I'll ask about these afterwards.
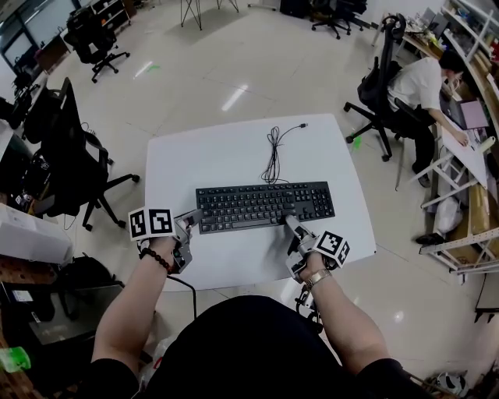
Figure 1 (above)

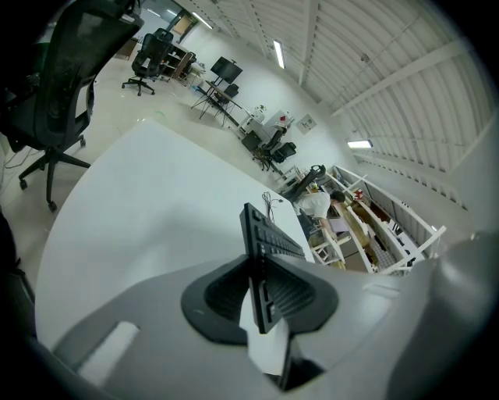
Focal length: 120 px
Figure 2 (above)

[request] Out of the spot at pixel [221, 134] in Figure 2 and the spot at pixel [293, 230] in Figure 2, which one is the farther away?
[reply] the spot at pixel [221, 134] in Figure 2
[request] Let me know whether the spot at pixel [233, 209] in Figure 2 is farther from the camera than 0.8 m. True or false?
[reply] false
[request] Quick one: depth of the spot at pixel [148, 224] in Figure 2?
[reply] roughly 0.159 m
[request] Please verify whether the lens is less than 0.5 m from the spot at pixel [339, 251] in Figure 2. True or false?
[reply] false
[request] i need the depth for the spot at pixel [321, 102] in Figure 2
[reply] roughly 2.837 m
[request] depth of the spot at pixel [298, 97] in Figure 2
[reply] roughly 2.993 m
